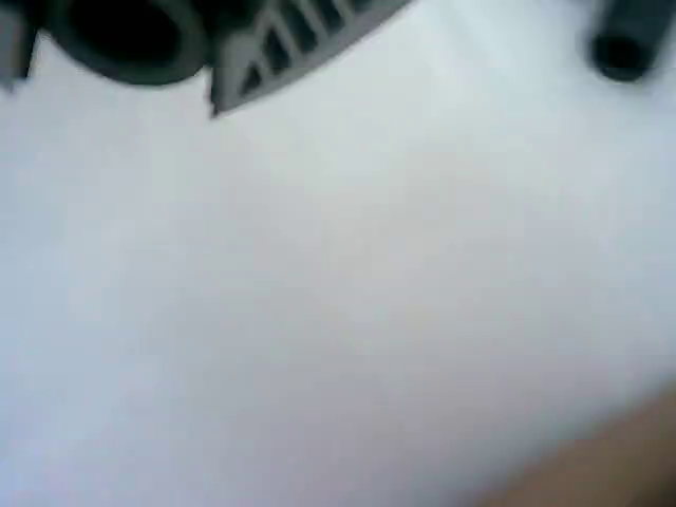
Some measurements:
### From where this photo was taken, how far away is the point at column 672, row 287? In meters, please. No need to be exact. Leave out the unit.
0.17

